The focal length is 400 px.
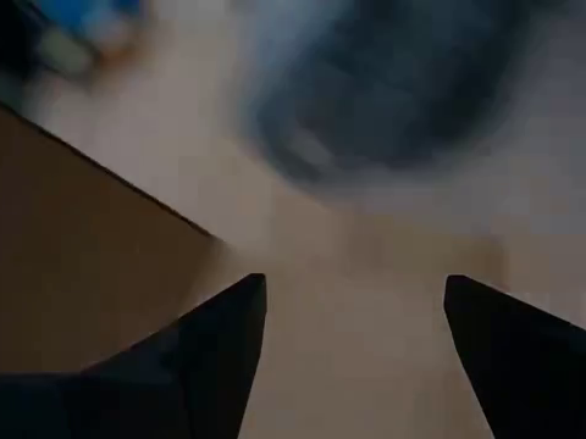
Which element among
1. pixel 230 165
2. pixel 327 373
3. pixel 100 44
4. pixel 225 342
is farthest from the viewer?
pixel 100 44

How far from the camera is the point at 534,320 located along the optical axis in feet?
0.242

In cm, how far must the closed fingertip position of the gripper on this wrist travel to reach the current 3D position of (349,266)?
20.9

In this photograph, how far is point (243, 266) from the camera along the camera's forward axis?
352 millimetres

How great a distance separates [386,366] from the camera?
27.4 cm

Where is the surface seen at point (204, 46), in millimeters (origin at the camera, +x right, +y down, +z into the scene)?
(-109, -215, 500)

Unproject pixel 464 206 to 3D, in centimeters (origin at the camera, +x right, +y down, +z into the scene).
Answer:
(13.3, -1.0, 29.9)

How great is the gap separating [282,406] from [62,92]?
1.744 feet

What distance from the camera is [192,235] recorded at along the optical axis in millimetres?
349

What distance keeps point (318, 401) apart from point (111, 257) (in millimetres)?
180

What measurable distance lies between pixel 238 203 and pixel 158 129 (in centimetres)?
16.3

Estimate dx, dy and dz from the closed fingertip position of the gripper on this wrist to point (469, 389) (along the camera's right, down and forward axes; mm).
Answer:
(98, 92, 141)

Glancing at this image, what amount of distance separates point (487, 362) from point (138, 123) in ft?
1.595

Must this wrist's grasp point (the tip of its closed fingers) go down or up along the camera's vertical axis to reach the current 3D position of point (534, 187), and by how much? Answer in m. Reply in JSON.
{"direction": "up", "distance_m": 0.044}

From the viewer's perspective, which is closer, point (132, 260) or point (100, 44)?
point (132, 260)

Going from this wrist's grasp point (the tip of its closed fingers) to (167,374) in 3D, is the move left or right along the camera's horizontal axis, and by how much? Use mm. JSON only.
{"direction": "left", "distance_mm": 35}

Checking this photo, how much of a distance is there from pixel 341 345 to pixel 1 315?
0.213m

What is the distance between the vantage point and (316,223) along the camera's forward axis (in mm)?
341

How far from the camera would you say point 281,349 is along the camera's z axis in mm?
308

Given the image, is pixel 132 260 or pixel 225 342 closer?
pixel 225 342

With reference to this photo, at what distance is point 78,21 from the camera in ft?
1.779

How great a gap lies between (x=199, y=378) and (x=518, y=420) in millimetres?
60

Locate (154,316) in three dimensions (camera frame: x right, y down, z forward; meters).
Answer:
(-0.113, 0.080, 0.331)

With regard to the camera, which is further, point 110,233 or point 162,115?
point 162,115

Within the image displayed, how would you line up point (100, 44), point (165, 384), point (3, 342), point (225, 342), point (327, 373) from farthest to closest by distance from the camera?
point (100, 44) → point (327, 373) → point (3, 342) → point (225, 342) → point (165, 384)

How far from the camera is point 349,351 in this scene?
0.945 ft

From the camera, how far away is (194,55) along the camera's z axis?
0.500 m
